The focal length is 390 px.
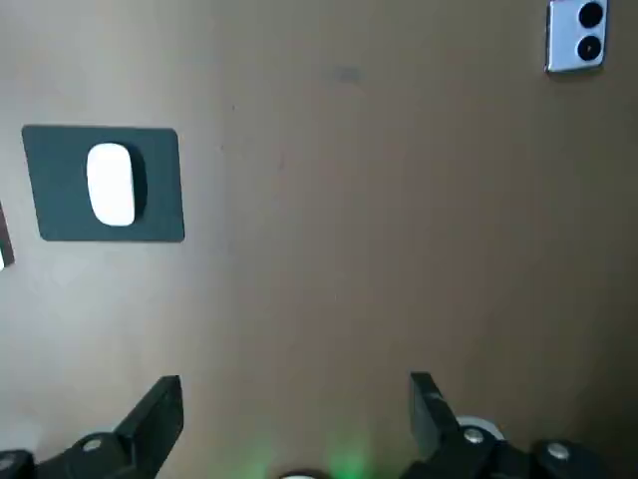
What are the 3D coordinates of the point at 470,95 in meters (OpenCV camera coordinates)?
(0.208, -0.203, 0.534)

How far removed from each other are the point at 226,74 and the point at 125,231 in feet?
0.883

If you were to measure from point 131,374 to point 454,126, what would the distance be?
0.634m

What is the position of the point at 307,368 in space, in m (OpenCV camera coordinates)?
(-0.021, 0.211, 0.640)

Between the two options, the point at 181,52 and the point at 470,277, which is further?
the point at 470,277

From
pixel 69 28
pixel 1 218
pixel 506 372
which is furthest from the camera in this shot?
pixel 506 372

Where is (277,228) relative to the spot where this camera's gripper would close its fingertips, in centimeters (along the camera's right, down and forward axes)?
(-5.5, -7.4, 41.8)

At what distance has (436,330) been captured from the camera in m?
0.631

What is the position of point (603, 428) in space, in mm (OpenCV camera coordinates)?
(517, 342, 700)

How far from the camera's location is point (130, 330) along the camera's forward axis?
23.95 inches

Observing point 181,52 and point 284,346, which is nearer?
point 181,52

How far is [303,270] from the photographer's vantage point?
0.594 m

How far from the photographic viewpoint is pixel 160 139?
0.533 meters

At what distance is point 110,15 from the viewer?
0.489 m

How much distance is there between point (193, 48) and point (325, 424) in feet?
2.042

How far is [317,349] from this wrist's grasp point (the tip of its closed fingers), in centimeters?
49.2

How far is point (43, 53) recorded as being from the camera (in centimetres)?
49.7

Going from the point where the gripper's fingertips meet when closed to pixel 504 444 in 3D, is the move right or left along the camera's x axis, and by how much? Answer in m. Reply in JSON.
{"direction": "right", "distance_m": 0.055}

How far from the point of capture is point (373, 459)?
2.283 feet

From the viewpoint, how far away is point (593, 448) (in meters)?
0.712

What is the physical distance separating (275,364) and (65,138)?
17.96 inches

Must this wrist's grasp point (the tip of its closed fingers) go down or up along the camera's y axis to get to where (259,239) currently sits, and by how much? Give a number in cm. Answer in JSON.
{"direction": "up", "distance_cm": 5.8}

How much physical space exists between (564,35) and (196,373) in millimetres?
735

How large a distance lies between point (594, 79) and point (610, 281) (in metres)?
0.317

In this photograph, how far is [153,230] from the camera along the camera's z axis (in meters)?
0.567

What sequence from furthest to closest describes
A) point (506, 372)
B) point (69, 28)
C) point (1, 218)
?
point (506, 372), point (1, 218), point (69, 28)

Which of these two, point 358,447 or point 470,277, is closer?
point 470,277
